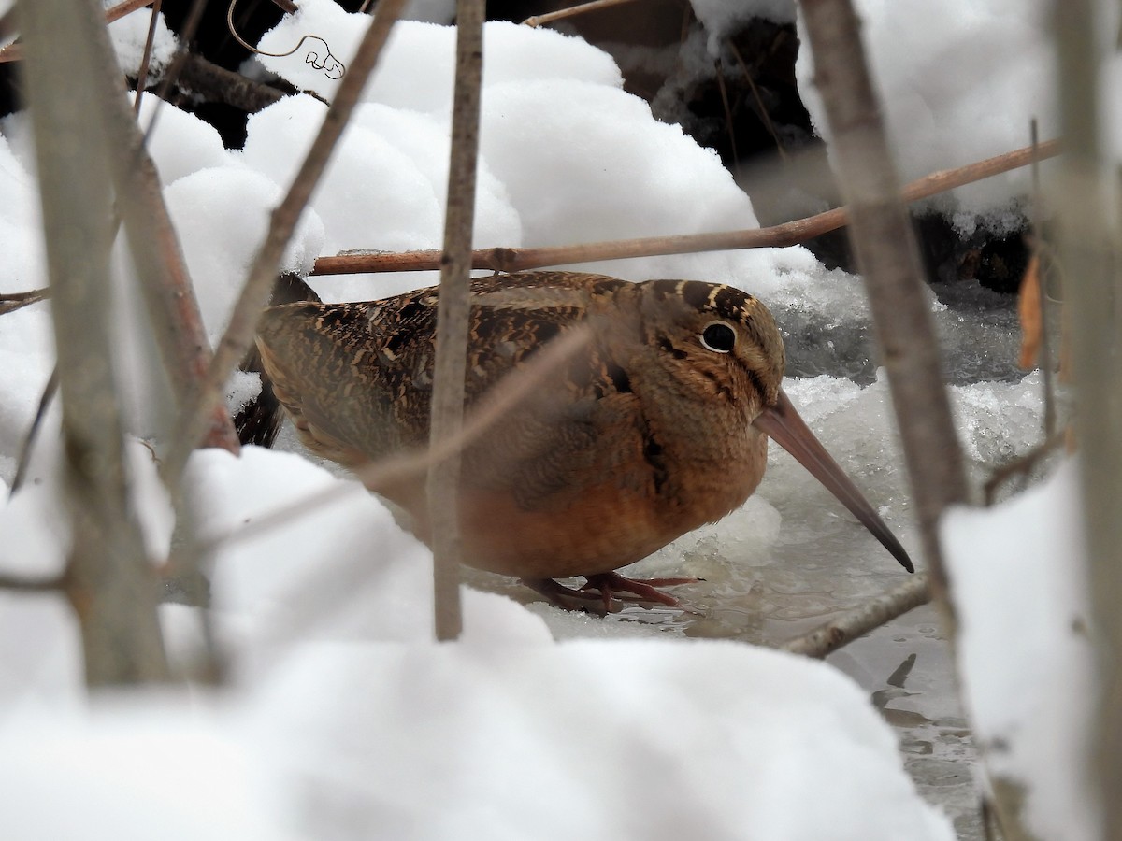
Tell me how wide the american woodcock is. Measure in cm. Around 10.8 cm.
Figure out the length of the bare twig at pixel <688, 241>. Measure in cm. Around 22.9 cm.
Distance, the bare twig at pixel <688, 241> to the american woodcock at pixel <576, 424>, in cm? Around 9.7 cm.
